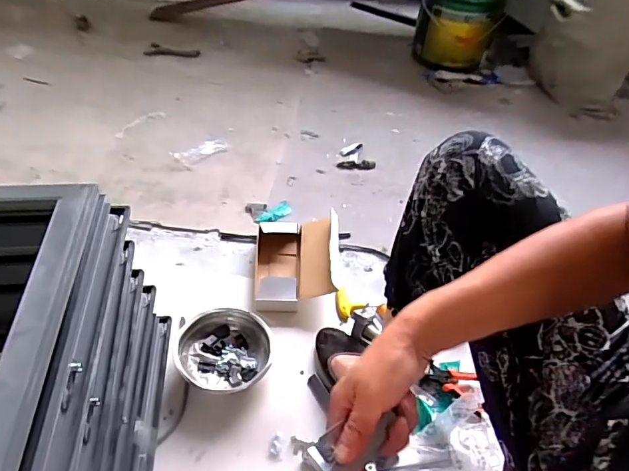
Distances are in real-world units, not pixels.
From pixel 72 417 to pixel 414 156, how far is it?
3.843ft

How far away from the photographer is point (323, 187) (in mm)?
1297

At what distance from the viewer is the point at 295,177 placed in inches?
51.88

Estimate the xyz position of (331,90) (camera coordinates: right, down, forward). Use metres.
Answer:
(0.053, -0.498, 1.688)

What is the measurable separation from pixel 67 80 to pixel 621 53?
6.067ft

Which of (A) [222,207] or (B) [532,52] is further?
(B) [532,52]

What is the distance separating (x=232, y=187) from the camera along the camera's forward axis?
127.3 cm

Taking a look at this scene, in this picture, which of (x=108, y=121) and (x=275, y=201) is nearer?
(x=275, y=201)

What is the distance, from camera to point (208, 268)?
1.06 metres

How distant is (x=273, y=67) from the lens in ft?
6.11

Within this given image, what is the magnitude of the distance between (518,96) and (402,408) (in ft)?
5.23

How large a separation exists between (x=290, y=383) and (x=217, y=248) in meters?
0.41

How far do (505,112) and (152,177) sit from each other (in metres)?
1.16

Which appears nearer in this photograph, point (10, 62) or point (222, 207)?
point (222, 207)

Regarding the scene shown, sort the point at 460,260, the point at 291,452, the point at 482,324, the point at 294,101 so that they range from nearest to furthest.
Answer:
the point at 482,324 < the point at 460,260 < the point at 291,452 < the point at 294,101

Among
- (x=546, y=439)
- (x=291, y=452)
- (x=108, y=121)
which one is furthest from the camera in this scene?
(x=108, y=121)

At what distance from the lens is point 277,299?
0.95 m

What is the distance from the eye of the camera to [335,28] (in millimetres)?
2065

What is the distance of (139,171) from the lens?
1297 mm

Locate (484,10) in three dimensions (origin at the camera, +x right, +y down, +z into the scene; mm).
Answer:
(536, -703, 1600)

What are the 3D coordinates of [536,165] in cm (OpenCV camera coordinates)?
(66.4, -20.1, 146.4)

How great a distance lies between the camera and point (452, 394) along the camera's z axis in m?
0.84

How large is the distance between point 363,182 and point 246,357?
2.103ft
